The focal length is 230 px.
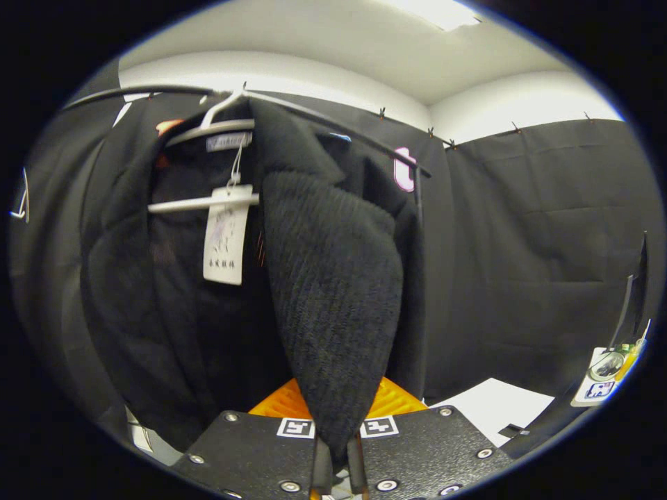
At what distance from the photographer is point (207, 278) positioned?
7.43 inches

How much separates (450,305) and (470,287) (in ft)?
0.57

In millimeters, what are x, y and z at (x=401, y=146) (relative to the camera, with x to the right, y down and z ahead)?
(380, -658, 1081)

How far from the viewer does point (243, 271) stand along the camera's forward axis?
18.7cm

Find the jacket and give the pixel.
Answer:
[334, 291]

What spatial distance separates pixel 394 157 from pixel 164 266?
43.3 centimetres

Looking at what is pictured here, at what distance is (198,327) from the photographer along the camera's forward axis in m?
0.18

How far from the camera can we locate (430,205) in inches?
44.41

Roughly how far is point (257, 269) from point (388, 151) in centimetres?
34.8

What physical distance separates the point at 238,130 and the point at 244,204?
102mm

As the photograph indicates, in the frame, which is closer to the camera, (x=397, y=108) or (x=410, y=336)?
(x=410, y=336)

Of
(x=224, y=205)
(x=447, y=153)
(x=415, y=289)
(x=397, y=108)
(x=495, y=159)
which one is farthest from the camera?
(x=397, y=108)

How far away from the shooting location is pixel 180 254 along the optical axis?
18.8cm

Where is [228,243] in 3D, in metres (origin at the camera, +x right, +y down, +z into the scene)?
(-0.092, -0.007, 0.179)

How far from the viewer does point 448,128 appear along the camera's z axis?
169.3 cm

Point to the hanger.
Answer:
[212,125]

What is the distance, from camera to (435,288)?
1116 mm

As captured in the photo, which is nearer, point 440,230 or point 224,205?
point 224,205

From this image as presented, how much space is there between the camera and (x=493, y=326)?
0.95 metres
